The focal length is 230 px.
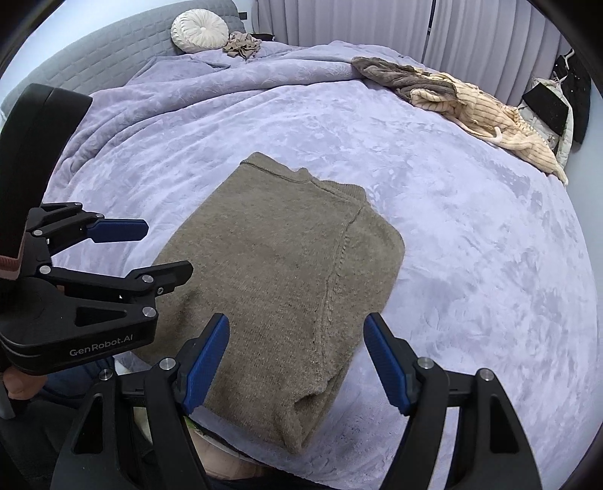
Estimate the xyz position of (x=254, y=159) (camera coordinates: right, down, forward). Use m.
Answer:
(-0.056, -0.135, 0.299)

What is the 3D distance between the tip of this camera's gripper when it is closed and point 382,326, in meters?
0.050

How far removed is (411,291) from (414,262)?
0.123 feet

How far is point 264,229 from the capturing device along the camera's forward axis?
0.728 ft

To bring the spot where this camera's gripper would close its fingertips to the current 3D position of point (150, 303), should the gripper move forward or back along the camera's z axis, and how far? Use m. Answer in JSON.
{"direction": "back", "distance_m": 0.027}

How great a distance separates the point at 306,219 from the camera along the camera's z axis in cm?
23.1

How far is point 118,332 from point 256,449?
0.184 metres

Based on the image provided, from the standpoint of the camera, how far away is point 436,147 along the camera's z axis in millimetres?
367

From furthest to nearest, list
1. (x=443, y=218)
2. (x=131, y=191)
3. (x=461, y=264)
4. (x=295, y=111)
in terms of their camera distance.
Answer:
1. (x=295, y=111)
2. (x=131, y=191)
3. (x=443, y=218)
4. (x=461, y=264)

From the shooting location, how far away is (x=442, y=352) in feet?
0.587

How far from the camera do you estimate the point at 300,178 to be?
0.287 meters

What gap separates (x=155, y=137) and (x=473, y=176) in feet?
2.248

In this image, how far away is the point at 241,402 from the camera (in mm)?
139

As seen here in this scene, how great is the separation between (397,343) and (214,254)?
0.168 m

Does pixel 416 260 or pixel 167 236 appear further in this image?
pixel 167 236

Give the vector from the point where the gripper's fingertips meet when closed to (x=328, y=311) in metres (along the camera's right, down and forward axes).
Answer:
(0.023, 0.004, 0.035)

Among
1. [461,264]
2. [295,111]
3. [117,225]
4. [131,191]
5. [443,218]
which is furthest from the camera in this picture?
[295,111]

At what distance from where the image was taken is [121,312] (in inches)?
3.13

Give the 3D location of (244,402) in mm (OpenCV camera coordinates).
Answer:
(-36, 104, 139)

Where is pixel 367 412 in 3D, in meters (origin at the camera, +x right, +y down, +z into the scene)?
(0.062, 0.134, 0.159)

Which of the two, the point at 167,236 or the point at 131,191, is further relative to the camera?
the point at 131,191

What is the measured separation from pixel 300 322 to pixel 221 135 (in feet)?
1.326

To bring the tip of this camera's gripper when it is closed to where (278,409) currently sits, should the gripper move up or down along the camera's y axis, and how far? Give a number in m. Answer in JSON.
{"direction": "down", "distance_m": 0.066}

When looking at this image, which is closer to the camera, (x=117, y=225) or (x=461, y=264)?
(x=117, y=225)

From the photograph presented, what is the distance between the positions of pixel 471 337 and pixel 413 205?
0.195 m

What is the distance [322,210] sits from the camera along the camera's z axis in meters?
0.243

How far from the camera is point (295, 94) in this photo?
1.571 feet
